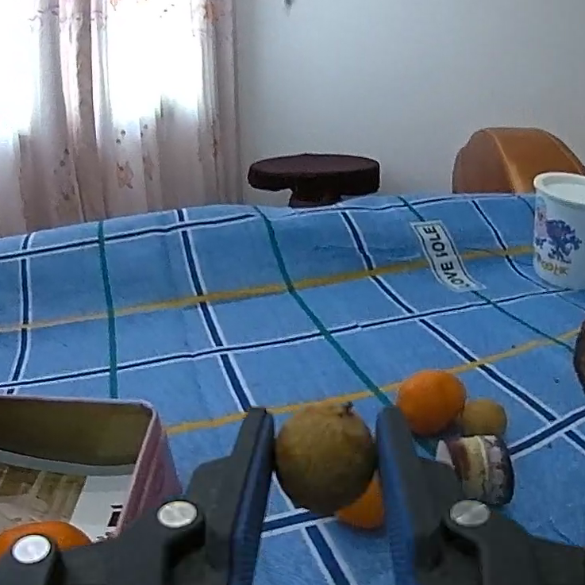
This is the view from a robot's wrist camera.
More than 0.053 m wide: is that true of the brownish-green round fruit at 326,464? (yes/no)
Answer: no
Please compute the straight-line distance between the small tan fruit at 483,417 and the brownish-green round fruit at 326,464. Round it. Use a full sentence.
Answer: The segment joining the small tan fruit at 483,417 and the brownish-green round fruit at 326,464 has a length of 0.16 m.
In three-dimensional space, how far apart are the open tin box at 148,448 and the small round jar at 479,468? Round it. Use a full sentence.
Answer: The 3D distance between the open tin box at 148,448 and the small round jar at 479,468 comes to 0.14 m.
